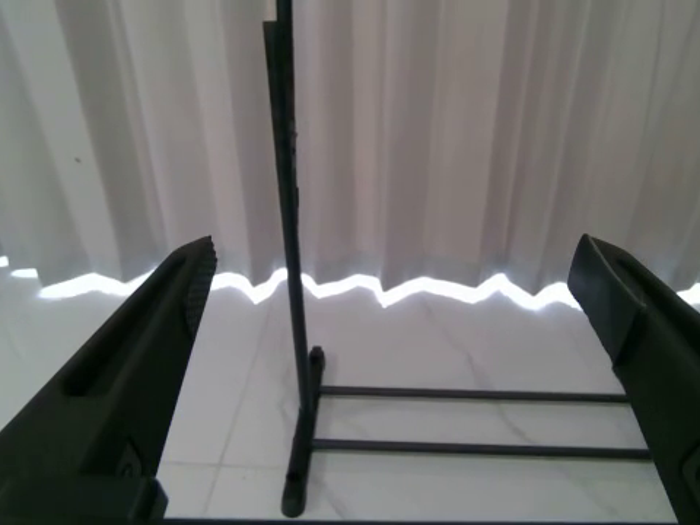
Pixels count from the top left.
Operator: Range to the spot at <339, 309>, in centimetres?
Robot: 127.5
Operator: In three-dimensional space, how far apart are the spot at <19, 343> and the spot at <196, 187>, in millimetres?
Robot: 581
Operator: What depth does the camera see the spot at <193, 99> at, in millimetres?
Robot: 1199
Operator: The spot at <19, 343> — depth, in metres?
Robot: 1.155
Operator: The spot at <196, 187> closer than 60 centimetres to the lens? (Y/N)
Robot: N.
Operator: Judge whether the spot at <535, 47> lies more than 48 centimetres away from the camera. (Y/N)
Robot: Y.
